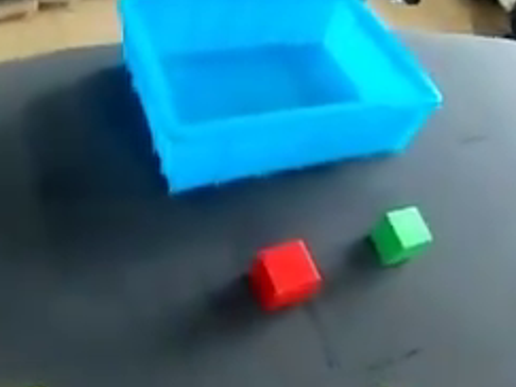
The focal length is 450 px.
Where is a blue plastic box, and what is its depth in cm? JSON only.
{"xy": [258, 77], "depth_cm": 38.7}
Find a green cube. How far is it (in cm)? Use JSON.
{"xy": [398, 237], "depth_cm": 29.2}
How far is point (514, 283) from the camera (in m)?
0.320
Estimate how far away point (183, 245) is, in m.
0.301
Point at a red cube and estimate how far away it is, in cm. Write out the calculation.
Pixel: (285, 277)
Endpoints: (255, 289), (310, 261)
Apparent size = √((310 - 255)² + (289 - 261)²) = 62 px
True size ≈ 3.9 cm
Depth = focal length × true size / apparent size = 450 × 3.9 / 62 = 28.3 cm
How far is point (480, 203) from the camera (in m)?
0.358
